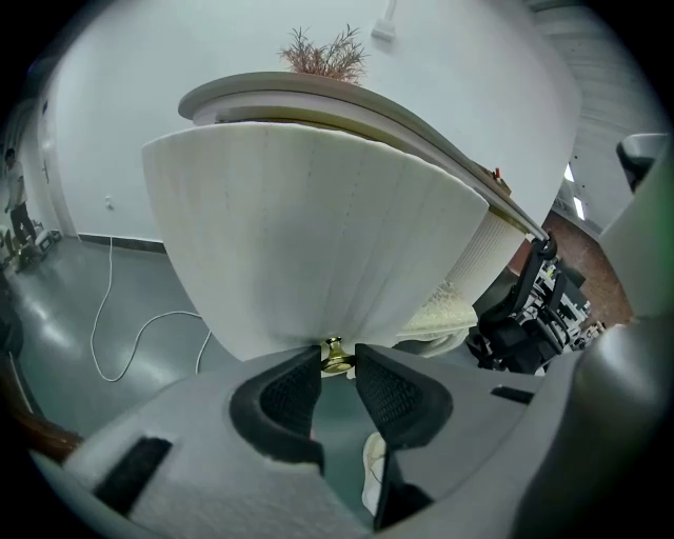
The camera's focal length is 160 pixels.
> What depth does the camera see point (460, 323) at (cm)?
39.1
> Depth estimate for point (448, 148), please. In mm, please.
162
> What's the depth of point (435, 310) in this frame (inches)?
15.1
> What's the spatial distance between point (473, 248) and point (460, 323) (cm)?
29.7
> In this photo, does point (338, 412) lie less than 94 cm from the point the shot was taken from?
Yep.
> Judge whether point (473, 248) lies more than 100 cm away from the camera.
Nope.
